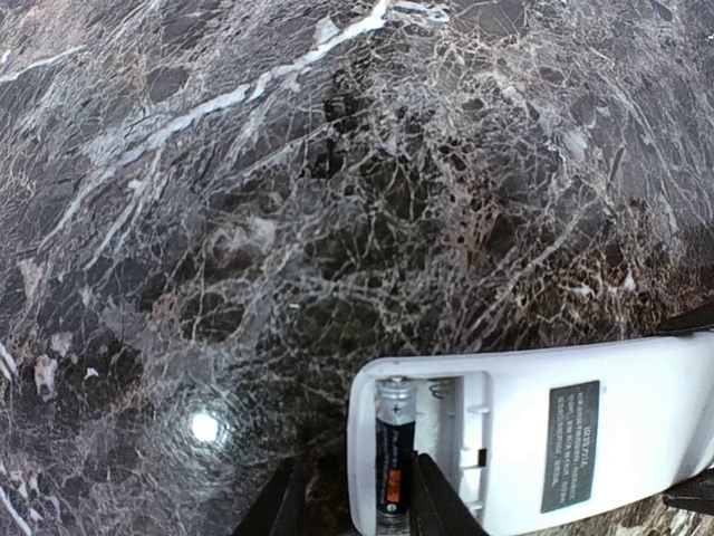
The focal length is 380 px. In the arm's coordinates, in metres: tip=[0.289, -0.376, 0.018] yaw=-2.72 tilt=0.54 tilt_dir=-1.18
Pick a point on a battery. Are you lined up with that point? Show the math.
Battery: at (393, 458)
Going straight down, the gripper lands at: (356, 472)
Offset right in the picture ≈ 0.009 m
Offset up in the picture ≈ 0.008 m
Picture right, in the arm's axes = (cos(yaw), sin(yaw)) = (cos(-2.72), sin(-2.72)) = (-0.912, -0.409)
Picture up, in the arm's axes = (-sin(yaw), cos(yaw)) = (0.409, -0.912)
Move = offset right × picture right + offset up × picture up = 0.009 × (-0.912, -0.409) + 0.008 × (0.409, -0.912) = (-0.005, -0.011) m
New position = tip + move = (0.289, -0.376) + (-0.005, -0.011) = (0.284, -0.387) m
Distance to move = √((-0.005)² + (-0.011)²) = 0.012 m
Lined up (within 0.02 m)? 0.012 < 0.02, so yes
